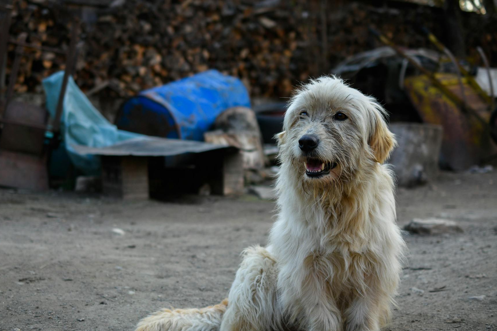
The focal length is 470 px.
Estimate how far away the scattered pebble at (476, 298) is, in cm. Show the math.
Edges: (468, 298), (486, 296)
Real size ≈ 12.9 cm
Size in pixels = √((486 - 468)² + (298 - 296)²) = 18 px
Distance from the camera = focal length · real size / size in pixels = 470 · 12.9 / 18 = 336.8 cm
